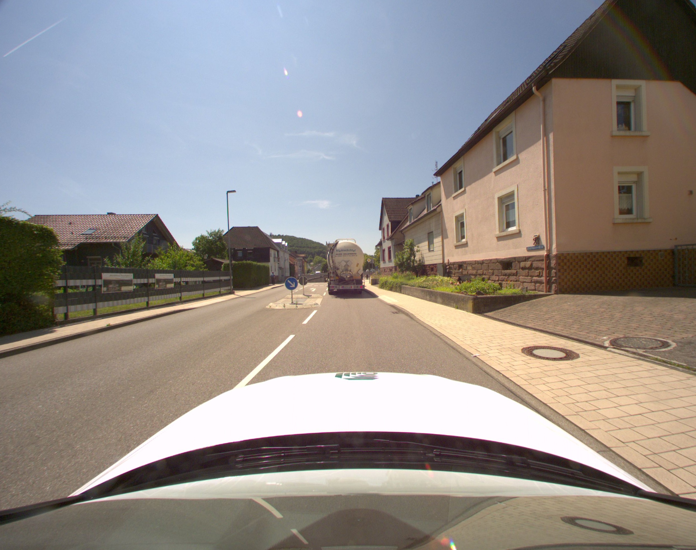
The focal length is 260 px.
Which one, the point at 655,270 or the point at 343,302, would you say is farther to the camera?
the point at 343,302

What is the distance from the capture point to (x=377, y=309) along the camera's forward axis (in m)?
11.0

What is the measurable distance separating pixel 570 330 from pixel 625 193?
7.12m

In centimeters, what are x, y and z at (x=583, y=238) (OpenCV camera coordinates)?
(764, -113, 864)

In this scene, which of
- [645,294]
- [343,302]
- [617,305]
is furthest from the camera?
[343,302]

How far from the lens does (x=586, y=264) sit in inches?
337

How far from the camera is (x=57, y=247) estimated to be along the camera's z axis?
24.7 ft

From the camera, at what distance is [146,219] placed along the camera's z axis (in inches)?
1199

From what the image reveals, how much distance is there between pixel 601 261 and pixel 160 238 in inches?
1651

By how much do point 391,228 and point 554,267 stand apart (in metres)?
23.2

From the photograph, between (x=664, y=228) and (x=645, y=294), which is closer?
(x=645, y=294)

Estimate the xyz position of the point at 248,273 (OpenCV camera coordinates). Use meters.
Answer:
(-10.54, 0.02, 26.26)

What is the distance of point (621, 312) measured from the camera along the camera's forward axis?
19.2 ft

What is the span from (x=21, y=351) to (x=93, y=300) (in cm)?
428

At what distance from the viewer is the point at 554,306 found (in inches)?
285

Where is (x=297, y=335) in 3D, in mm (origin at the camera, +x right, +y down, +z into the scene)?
(-1372, 1520, 6504)

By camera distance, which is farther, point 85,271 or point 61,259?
point 85,271

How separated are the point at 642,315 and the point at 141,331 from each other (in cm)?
1210

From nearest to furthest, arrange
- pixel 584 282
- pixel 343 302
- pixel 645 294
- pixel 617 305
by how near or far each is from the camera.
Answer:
1. pixel 617 305
2. pixel 645 294
3. pixel 584 282
4. pixel 343 302

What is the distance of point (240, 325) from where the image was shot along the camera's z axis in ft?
25.7

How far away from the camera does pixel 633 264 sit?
8.95m

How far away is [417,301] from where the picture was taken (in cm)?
1222

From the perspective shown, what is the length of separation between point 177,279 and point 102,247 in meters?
21.8
